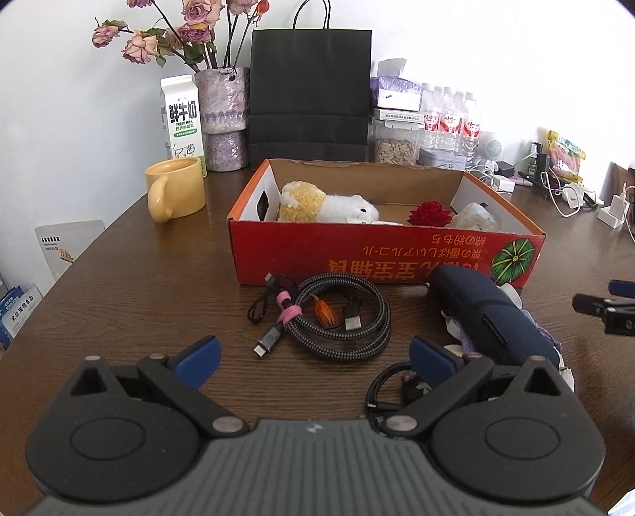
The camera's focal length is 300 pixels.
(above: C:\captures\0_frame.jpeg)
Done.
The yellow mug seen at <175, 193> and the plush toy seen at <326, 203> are 23.2 centimetres apart.
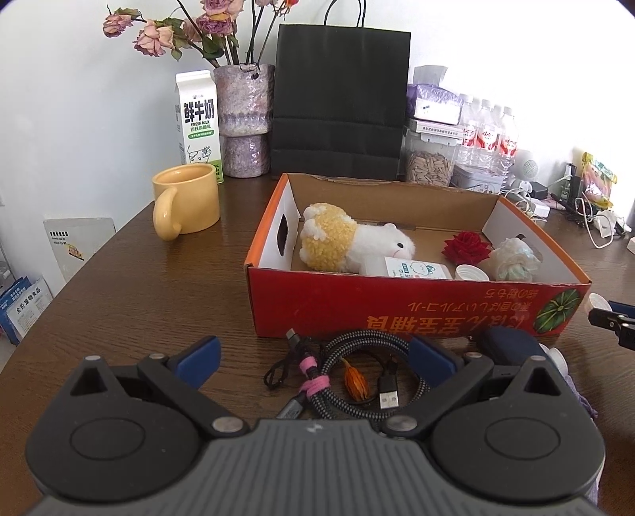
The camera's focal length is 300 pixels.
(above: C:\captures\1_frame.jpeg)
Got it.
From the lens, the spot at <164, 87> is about 56.9 centimetres away.
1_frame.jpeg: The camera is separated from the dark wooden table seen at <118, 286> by 28.7 centimetres.
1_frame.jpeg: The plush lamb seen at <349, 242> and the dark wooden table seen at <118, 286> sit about 26.4 centimetres from each other.
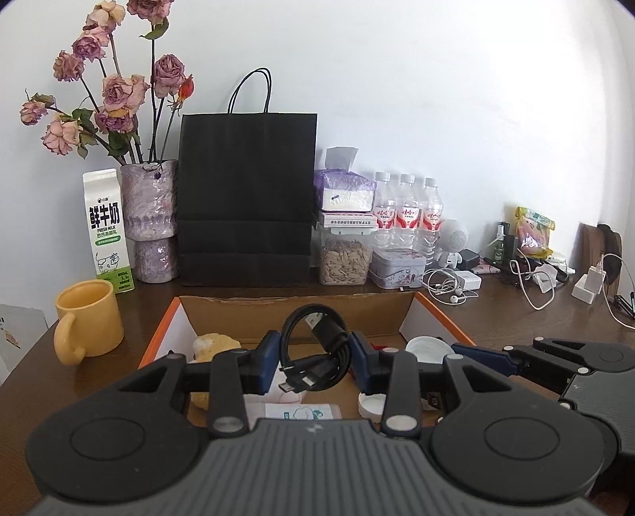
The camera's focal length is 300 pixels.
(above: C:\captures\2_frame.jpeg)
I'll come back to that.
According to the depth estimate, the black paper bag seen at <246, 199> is 51.6 centimetres from the camera.
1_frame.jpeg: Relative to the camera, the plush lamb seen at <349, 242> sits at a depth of 28.8 centimetres.
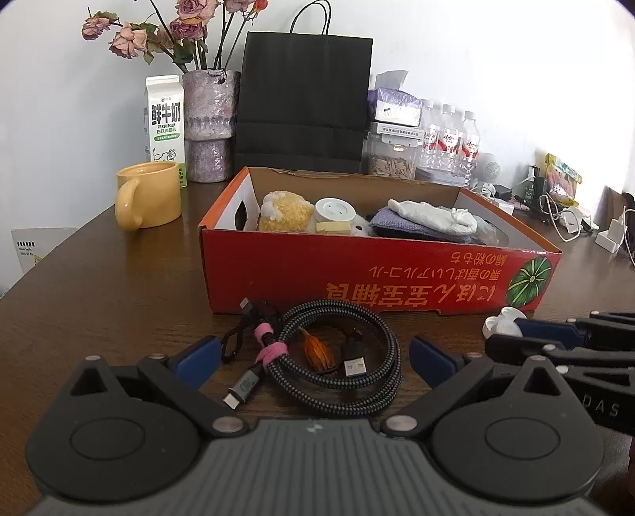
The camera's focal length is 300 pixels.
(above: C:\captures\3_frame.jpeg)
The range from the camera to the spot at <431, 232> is 25.4 centimetres.
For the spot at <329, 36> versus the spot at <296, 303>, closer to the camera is the spot at <296, 303>.
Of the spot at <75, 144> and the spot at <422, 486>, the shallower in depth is the spot at <422, 486>.
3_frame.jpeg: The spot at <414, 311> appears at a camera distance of 24.4 centimetres.
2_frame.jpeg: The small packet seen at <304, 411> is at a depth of 22.7 centimetres.
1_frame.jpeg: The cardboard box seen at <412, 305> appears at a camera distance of 21.1 centimetres.
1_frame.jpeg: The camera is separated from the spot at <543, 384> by 6.8 centimetres.
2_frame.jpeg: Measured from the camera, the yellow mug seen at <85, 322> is 28.8 centimetres away.
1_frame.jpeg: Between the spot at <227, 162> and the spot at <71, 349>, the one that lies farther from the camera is the spot at <227, 162>.
